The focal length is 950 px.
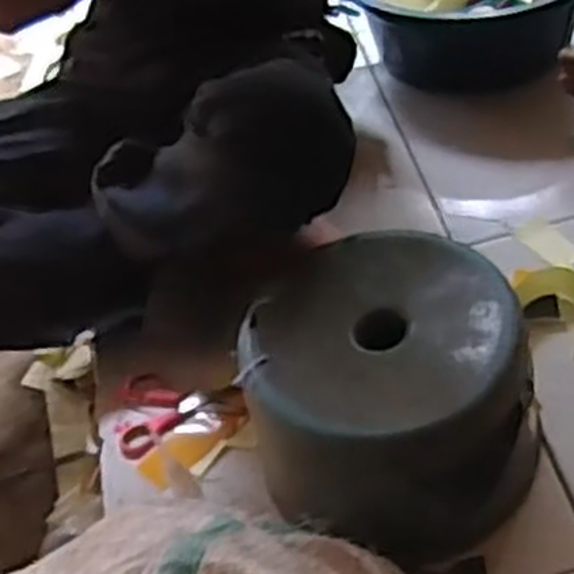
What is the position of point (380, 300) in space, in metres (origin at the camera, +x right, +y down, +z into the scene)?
(0.078, 0.011, 0.780)

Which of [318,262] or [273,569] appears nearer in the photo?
[273,569]

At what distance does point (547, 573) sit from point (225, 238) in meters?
0.386

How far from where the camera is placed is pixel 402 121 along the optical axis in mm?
1191

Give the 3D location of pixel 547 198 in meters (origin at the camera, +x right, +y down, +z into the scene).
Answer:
(0.294, -0.100, 1.043)

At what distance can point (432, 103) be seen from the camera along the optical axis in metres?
1.233

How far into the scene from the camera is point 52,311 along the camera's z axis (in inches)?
38.54

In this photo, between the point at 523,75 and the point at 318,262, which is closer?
the point at 318,262

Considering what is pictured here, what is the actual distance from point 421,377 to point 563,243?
35.6 centimetres

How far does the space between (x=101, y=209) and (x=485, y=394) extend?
46.1cm

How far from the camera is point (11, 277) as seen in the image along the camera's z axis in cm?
96.6

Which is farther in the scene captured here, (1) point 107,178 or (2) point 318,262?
(1) point 107,178

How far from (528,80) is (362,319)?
0.587m

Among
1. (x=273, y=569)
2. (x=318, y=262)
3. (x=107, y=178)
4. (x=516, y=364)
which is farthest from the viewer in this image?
(x=107, y=178)

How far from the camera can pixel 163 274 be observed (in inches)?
37.21

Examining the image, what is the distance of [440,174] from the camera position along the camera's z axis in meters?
1.109

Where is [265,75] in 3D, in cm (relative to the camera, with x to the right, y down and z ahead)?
(-1.5, -16.4, 74.9)

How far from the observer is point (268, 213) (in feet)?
2.702

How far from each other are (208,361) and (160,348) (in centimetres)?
5.1

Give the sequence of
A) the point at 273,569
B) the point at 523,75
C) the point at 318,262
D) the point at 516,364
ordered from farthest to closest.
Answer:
1. the point at 523,75
2. the point at 318,262
3. the point at 516,364
4. the point at 273,569

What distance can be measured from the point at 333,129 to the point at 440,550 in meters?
0.362

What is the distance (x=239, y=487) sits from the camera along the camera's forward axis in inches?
34.73

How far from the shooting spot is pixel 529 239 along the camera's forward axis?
3.322ft
